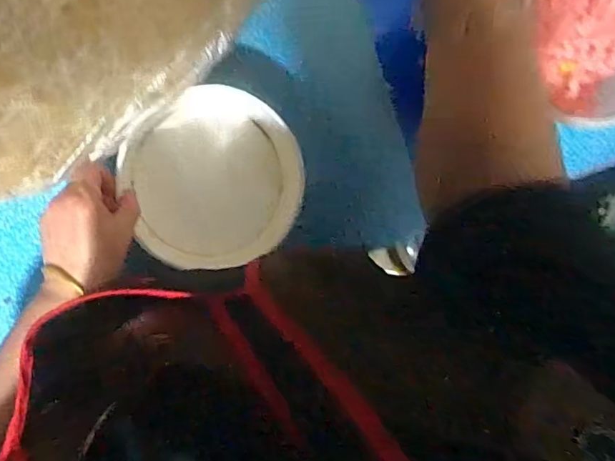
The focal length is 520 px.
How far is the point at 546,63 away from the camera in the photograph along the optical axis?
470 mm

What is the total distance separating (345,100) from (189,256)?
0.213 metres

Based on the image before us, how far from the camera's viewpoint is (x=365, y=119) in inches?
20.05

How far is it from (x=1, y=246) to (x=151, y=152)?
7.06 inches

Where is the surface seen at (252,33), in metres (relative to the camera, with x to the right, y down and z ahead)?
(-0.055, -0.192, 0.497)

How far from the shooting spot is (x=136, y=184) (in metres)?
0.452

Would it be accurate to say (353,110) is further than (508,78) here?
Yes

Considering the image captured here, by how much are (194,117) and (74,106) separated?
0.127 metres

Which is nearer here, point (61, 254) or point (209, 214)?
point (61, 254)

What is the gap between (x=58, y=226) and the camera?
1.152 ft

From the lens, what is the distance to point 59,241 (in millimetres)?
351

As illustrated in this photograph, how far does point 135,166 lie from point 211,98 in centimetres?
9.3

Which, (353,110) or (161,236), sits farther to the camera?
(353,110)

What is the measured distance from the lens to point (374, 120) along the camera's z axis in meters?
0.505

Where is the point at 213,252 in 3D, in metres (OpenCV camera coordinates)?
(-0.089, 0.021, 0.476)

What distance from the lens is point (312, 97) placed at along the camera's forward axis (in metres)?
0.512

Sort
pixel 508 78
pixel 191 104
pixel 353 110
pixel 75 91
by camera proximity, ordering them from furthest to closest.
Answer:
pixel 353 110, pixel 191 104, pixel 75 91, pixel 508 78

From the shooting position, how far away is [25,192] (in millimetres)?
342

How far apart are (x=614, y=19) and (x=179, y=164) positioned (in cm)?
38.3

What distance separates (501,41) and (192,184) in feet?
0.905

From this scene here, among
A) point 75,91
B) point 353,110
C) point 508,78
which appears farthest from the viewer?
point 353,110

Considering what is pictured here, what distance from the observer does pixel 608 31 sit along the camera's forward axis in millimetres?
468

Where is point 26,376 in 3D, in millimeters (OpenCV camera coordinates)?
(-146, 76, 250)
